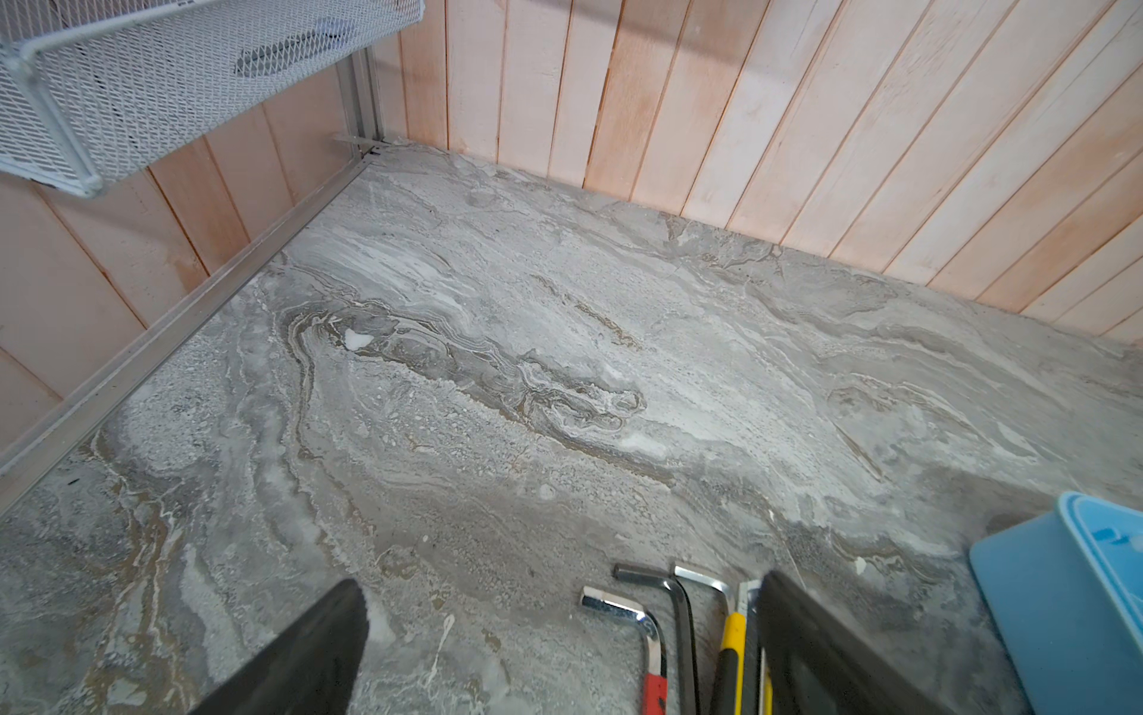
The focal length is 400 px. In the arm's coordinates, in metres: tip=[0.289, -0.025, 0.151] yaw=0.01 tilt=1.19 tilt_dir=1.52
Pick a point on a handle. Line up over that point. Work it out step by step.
Handle: pixel (652, 681)
Spot straight below the gripper: (509, 676)
Error right in the image ~ 0.073 m
Error up in the image ~ -0.002 m
Image right, in the arm's axes = (cos(yaw), sin(yaw)) = (cos(0.01), sin(0.01)) = (1.000, 0.010)
Image up, in the arm's axes = (-sin(yaw), cos(yaw)) = (-0.010, 1.000)
Move = error right * image right + error up * image up = 0.073 * (1.000, 0.010) + (-0.002) * (-0.010, 1.000) = (0.073, -0.001) m
Target = tip + move = (0.289, -0.025) + (0.073, -0.001) = (0.362, -0.026) m
Length of the move = sqrt(0.073**2 + (-0.001)**2) = 0.073 m
Lined up before the move (within 0.02 m)? 0.073 >= 0.02, so no
